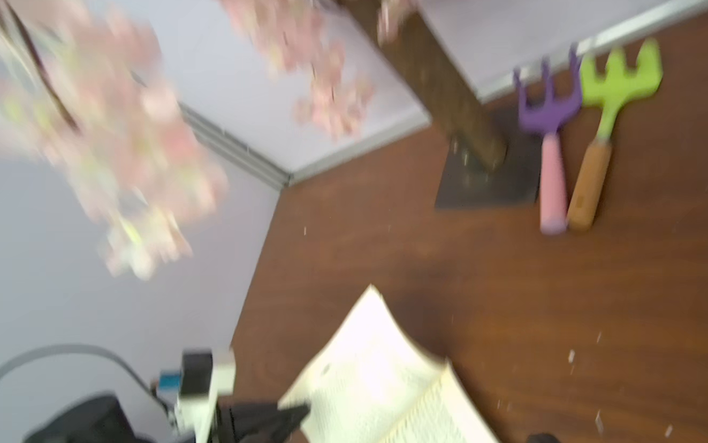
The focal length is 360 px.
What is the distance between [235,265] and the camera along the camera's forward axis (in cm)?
84.2

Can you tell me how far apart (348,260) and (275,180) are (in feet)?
1.249

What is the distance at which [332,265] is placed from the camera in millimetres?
627

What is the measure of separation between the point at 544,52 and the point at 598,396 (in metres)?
0.388

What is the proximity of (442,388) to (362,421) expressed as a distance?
0.099 m

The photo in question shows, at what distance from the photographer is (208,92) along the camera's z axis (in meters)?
0.711

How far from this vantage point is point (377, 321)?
388mm

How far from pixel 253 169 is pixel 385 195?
393mm

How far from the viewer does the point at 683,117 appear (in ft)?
1.070

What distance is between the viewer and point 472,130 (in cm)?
39.6

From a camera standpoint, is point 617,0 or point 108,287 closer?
point 617,0

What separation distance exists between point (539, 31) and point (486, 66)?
0.244 ft

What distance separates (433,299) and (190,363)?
0.896 feet

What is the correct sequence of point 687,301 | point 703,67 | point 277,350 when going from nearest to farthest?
point 687,301
point 703,67
point 277,350

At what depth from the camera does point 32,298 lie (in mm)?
623

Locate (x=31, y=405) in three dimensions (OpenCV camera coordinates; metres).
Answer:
(-0.510, 0.274, 0.599)

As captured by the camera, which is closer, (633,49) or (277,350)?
(633,49)

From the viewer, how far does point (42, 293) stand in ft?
2.069

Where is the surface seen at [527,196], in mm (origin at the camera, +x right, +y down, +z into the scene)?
(201, -26, 403)

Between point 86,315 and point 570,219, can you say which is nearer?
point 570,219

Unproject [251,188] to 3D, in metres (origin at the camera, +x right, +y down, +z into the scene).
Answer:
(-0.244, -0.071, 0.896)

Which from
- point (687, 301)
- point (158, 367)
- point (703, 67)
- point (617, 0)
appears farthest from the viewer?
point (158, 367)

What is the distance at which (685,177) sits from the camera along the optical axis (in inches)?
11.85
